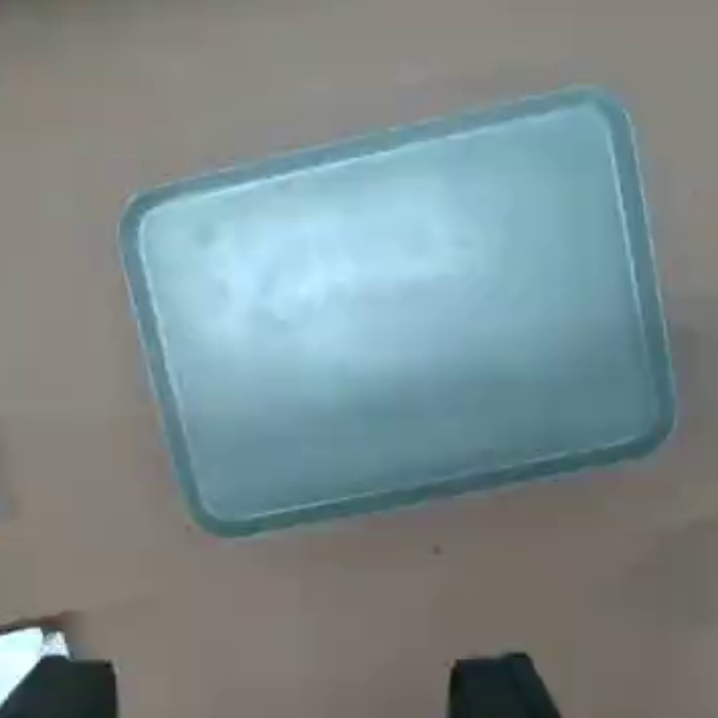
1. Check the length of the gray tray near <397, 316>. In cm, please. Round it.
Around 35cm.
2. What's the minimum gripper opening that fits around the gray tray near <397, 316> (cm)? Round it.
Around 25cm.
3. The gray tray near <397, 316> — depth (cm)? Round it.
Around 54cm.
